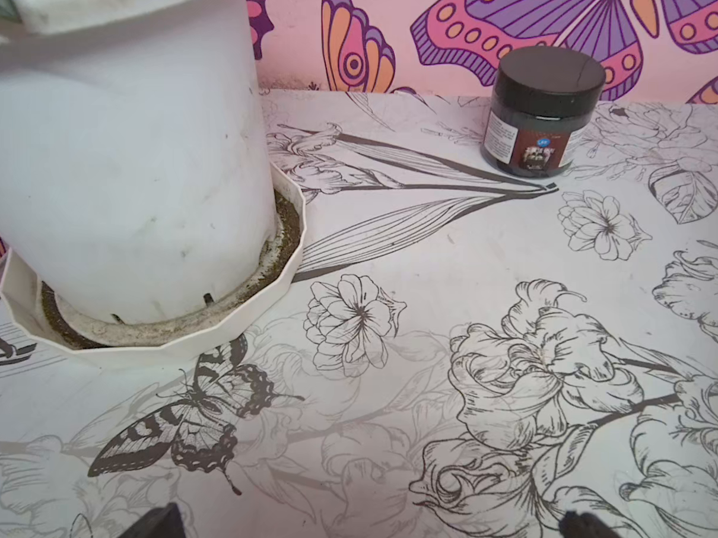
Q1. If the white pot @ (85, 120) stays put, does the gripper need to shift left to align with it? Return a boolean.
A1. true

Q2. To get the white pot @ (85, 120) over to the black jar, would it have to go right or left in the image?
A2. right

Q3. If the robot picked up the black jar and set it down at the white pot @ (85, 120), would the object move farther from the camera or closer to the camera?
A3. closer

